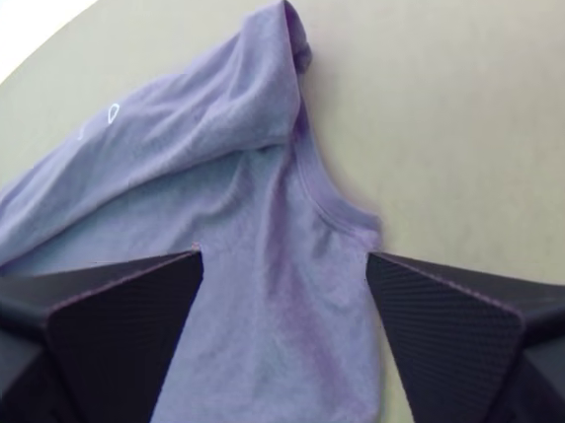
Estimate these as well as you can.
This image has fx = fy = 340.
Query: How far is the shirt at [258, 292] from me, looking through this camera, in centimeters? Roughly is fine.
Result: The camera is 23 cm from the shirt at [258, 292].
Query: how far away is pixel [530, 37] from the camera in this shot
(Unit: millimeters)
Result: It's about 184 mm away.
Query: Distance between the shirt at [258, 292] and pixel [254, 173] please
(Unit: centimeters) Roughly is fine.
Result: About 8 cm.
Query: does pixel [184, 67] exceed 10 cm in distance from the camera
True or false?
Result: True.
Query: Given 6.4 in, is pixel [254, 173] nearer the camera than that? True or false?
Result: False.
